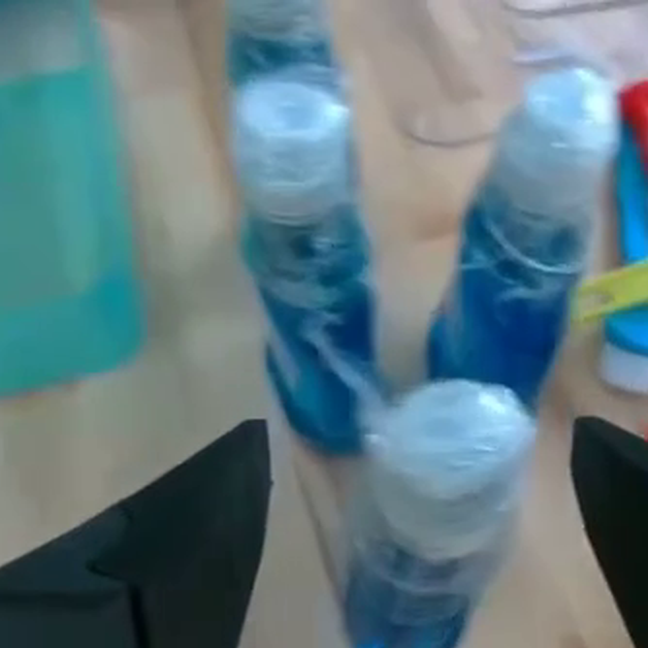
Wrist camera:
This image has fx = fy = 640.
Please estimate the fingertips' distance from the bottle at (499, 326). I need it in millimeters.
105

